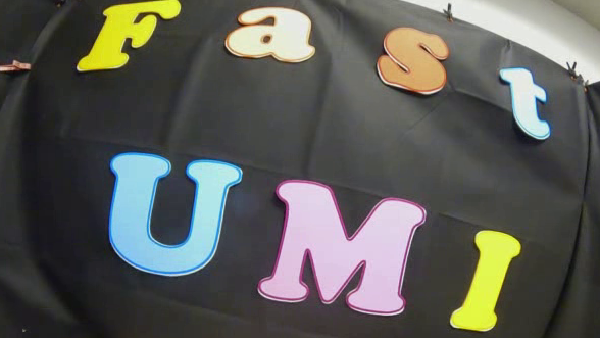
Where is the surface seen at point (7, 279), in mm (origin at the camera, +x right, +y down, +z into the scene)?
(-827, 288, 624)

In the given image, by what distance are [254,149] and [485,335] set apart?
0.817 metres

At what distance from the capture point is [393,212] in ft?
2.445

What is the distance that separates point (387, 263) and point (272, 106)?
497 mm

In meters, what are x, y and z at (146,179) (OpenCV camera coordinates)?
(-0.356, 0.013, 0.729)

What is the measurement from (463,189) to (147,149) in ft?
2.548

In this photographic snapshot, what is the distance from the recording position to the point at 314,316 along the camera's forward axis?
2.239 feet

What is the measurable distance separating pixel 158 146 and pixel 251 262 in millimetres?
386

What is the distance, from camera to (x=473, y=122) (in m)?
0.813

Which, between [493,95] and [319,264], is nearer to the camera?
[319,264]

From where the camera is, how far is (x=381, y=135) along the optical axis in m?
0.789

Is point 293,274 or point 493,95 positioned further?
point 493,95

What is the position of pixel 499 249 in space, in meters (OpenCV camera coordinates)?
(0.529, 0.206, 0.745)

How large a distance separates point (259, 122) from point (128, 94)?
0.362 metres

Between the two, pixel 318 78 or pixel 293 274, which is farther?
pixel 318 78

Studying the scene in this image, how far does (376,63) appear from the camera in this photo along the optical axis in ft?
2.748

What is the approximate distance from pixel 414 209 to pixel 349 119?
28.5 cm

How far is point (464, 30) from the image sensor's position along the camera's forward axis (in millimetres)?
890

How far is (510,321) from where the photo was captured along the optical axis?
708 mm

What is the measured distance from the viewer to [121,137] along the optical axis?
2.465 ft

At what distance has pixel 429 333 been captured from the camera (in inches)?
27.12
